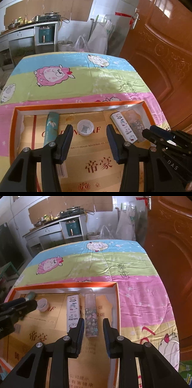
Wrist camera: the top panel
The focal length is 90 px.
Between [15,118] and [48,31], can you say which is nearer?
[15,118]

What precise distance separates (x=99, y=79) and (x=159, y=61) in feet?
1.63

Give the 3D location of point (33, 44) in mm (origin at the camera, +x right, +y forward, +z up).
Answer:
(-1069, 1130, 947)

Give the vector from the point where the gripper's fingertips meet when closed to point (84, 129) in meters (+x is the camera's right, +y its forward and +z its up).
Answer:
(-0.012, 0.028, -0.016)

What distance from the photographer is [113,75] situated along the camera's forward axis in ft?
1.02

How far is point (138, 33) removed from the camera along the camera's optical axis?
578 mm

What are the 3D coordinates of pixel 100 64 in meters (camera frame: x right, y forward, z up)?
(0.020, 0.352, 0.130)

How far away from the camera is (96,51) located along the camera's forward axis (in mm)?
1173

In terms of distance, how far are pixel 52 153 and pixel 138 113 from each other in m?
0.22

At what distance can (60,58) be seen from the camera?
1.044 ft

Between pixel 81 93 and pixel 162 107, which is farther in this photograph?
pixel 162 107

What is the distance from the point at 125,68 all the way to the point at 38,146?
1.370 feet

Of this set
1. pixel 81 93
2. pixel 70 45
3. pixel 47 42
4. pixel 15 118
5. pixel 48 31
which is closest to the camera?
pixel 15 118

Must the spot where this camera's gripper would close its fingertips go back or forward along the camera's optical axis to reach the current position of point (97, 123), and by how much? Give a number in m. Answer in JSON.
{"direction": "forward", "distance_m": 0.051}

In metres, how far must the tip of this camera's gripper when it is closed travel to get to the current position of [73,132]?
0.05

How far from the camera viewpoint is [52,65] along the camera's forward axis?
28.1 cm

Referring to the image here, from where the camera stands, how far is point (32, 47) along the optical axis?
113.4cm

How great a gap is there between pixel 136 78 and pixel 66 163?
37.8cm

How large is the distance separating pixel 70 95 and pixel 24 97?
0.12m

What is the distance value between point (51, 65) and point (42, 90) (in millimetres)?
123

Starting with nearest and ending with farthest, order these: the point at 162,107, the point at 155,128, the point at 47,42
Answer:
the point at 155,128 < the point at 162,107 < the point at 47,42

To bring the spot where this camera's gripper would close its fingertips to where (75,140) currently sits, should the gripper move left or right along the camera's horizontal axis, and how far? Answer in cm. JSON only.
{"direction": "left", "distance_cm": 2.8}

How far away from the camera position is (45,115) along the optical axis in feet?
0.53

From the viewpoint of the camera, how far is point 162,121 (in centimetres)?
23.7

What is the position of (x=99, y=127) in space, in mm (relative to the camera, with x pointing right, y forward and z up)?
(7, 173, -63)

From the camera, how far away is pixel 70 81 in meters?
0.24

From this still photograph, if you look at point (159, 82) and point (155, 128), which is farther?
point (159, 82)
